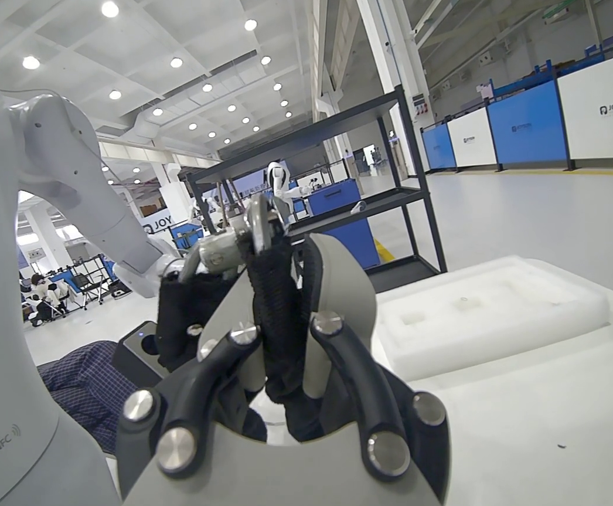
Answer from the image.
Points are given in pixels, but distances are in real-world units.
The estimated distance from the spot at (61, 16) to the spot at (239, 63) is 340cm.
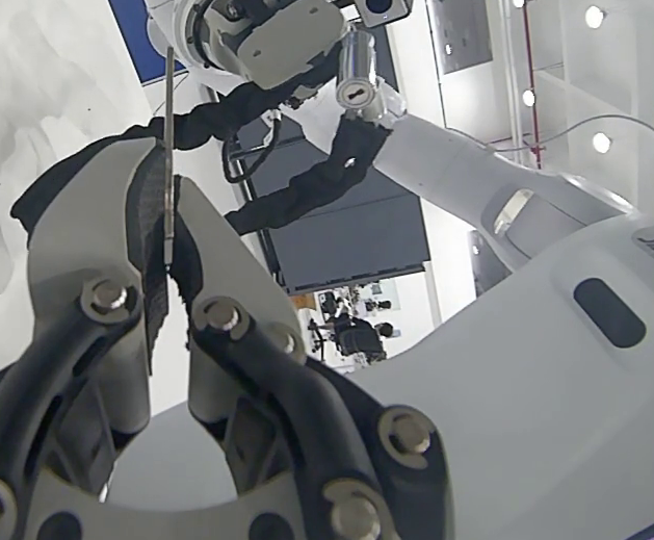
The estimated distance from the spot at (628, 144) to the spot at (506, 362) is 563cm.
